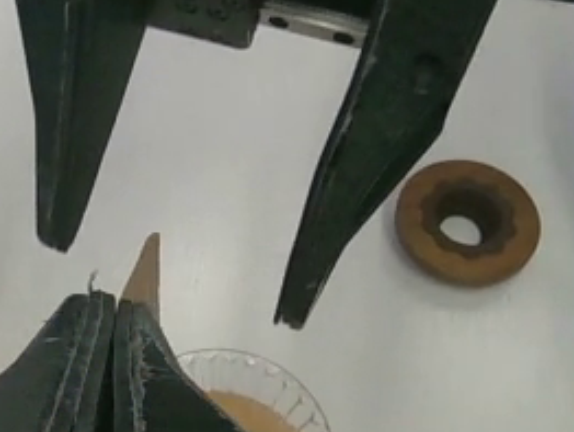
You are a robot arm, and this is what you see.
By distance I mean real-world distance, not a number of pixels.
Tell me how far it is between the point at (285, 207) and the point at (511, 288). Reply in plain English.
The point at (285, 207) and the point at (511, 288) are 17.0 centimetres apart.

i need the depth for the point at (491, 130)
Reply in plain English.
The scene depth at the point at (491, 130) is 71.3 centimetres.

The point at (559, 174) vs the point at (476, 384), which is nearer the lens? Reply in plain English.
Between the point at (559, 174) and the point at (476, 384), the one more in the foreground is the point at (476, 384).

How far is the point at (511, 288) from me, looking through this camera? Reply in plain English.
The point at (511, 288) appears at a camera distance of 64.2 centimetres.

